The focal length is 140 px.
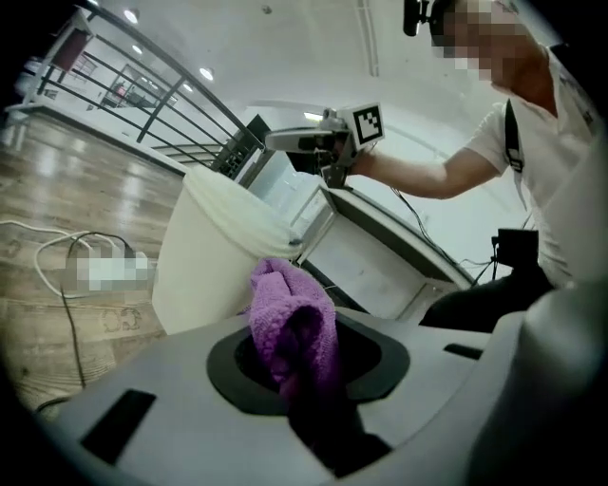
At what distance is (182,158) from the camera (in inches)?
83.78

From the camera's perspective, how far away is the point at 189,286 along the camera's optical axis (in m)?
0.21

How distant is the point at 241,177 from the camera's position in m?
2.21

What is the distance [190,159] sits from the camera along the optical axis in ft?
7.48

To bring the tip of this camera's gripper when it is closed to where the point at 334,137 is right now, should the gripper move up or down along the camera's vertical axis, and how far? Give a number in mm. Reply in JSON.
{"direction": "up", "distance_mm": 205}

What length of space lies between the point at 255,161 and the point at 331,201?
1.72 meters

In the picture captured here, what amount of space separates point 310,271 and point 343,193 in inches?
39.25

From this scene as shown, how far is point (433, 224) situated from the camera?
1115 mm

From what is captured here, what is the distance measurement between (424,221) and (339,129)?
1479mm

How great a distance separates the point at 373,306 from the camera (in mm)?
1273

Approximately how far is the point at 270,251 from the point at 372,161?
0.800 feet

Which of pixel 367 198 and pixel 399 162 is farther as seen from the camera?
pixel 367 198

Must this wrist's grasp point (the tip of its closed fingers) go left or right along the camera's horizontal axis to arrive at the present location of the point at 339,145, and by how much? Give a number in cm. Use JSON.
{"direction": "right", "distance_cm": 4.7}

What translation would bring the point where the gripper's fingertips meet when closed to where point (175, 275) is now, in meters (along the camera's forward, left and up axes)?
(0.110, 0.257, -0.018)

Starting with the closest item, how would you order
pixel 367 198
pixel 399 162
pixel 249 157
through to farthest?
1. pixel 399 162
2. pixel 367 198
3. pixel 249 157

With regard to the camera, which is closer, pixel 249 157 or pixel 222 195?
pixel 222 195

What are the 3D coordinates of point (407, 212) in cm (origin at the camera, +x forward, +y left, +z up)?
(120.7, -99.8, 25.9)

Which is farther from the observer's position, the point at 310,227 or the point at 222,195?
the point at 310,227

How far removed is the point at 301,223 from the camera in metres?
1.32

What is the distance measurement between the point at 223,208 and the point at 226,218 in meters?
0.02

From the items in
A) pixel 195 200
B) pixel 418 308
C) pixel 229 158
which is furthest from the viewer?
pixel 229 158

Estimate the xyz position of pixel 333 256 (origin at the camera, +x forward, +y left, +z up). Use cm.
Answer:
(148.3, -31.7, -18.7)

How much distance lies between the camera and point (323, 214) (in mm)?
1356

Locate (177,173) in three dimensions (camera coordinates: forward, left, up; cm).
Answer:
(126.9, 147.3, 76.8)

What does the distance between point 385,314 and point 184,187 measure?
1666mm

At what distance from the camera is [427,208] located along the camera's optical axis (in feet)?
3.80

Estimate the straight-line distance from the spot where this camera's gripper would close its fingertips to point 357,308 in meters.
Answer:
1.48
